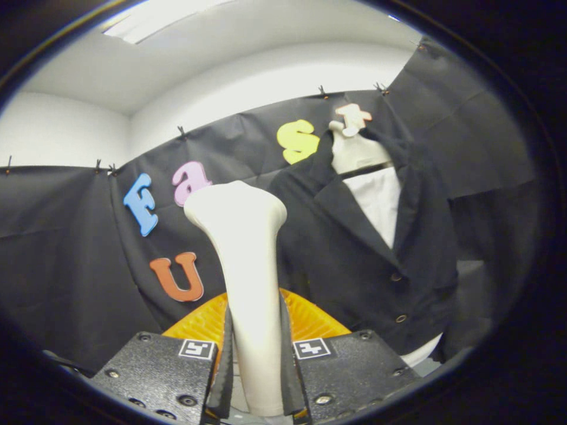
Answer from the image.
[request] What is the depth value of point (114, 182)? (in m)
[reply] 0.785m
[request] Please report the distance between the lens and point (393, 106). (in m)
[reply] 0.713m
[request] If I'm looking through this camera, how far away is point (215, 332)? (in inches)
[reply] 3.1in
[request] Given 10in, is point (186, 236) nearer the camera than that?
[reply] No
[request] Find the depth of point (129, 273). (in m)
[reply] 0.757m
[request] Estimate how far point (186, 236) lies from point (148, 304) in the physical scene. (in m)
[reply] 0.578m
